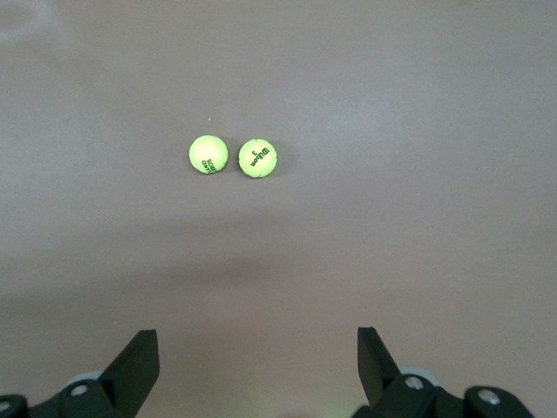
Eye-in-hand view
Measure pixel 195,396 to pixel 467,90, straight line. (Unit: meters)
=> 0.815
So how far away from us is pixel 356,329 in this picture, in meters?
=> 0.684
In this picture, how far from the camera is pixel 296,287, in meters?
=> 0.677
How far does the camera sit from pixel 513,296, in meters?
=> 0.661
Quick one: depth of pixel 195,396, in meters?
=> 0.720
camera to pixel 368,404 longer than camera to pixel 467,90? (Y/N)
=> Y
